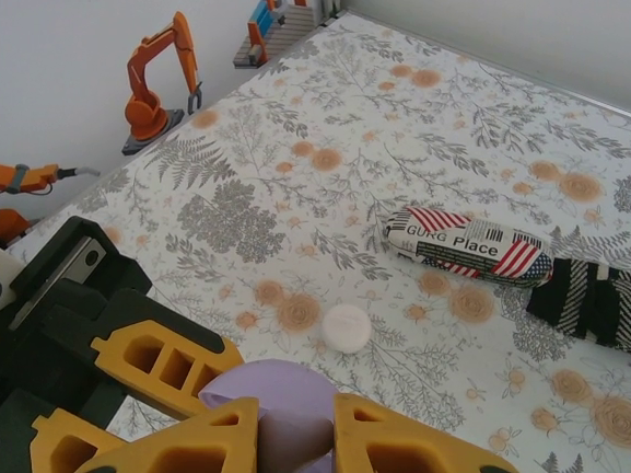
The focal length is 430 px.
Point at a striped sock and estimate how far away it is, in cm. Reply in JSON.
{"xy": [593, 301], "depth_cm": 39.4}
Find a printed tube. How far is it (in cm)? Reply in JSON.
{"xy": [467, 246], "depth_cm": 42.0}
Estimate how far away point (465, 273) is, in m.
0.430
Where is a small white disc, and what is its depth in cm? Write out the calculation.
Location: (347, 326)
Opposite edges: (321, 320), (370, 336)
Apparent size = √((370 - 321)² + (336 - 320)²) = 52 px
Actual size ≈ 4.9 cm
Distance from the camera = focal length × actual size / apparent size = 430 × 4.9 / 52 = 40.5 cm
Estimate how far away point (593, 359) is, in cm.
37.6
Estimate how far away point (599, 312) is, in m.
0.387
